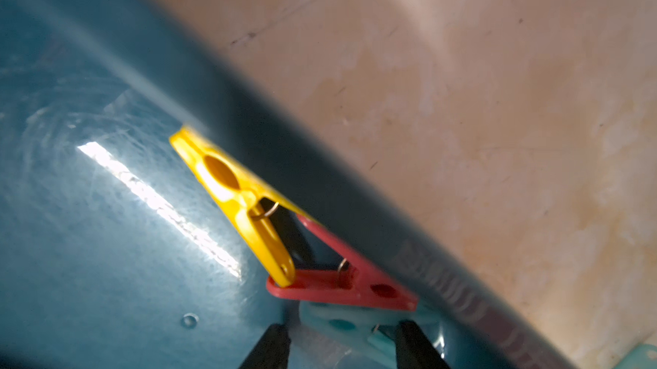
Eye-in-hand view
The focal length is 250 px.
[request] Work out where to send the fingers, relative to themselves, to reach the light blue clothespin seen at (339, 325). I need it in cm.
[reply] Right: 0.0 centimetres; up: 0.1 centimetres; forward: 0.6 centimetres
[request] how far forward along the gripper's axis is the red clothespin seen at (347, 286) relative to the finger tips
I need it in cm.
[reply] 0.6 centimetres
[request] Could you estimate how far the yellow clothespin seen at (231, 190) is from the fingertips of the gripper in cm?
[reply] 6.6 centimetres
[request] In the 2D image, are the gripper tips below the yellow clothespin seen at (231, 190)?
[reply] Yes
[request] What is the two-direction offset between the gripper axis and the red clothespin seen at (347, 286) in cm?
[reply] Right: 0.3 centimetres; up: 2.1 centimetres
